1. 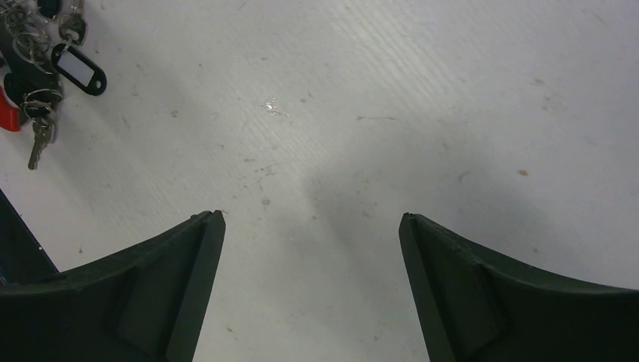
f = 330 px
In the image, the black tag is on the left.
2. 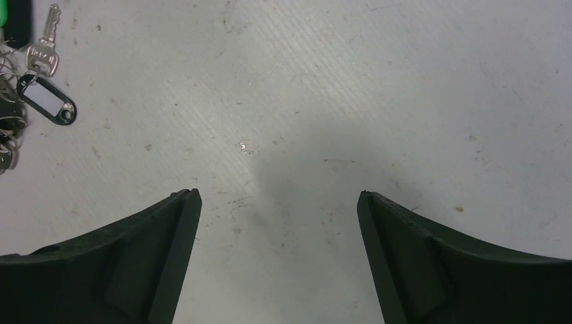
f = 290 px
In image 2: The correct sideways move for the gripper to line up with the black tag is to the left.
